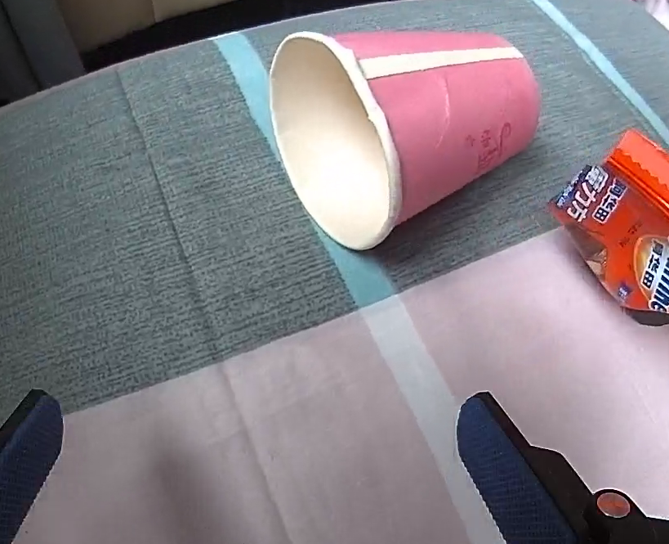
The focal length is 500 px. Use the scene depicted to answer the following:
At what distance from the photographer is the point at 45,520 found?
0.129 m

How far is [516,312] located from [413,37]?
0.342ft

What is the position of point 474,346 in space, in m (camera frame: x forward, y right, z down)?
(0.172, 0.050, 0.026)

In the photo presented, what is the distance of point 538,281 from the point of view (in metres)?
0.187

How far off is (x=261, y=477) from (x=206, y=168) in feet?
0.395

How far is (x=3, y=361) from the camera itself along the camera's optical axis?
0.150 metres

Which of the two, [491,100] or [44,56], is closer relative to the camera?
[491,100]

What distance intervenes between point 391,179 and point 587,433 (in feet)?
0.384

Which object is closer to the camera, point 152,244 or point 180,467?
point 180,467

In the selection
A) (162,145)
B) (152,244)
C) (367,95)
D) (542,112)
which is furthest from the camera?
(542,112)

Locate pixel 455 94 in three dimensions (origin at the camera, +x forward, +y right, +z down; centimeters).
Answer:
(14.9, 3.9, -5.5)

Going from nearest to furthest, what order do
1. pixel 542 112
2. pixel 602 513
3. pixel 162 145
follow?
pixel 602 513, pixel 162 145, pixel 542 112

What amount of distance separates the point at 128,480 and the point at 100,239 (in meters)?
0.091

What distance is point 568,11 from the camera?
11.17 inches

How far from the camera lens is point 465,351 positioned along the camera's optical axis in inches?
6.73

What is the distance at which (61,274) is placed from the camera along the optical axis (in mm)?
168

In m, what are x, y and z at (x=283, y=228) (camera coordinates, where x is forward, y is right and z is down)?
(0.186, -0.019, -0.016)

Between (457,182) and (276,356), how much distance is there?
0.274ft

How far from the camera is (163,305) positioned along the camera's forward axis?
0.167 m

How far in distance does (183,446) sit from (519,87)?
0.169 m

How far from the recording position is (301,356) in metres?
0.165

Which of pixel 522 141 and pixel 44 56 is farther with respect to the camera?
pixel 44 56

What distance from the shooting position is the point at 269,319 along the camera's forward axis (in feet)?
0.555
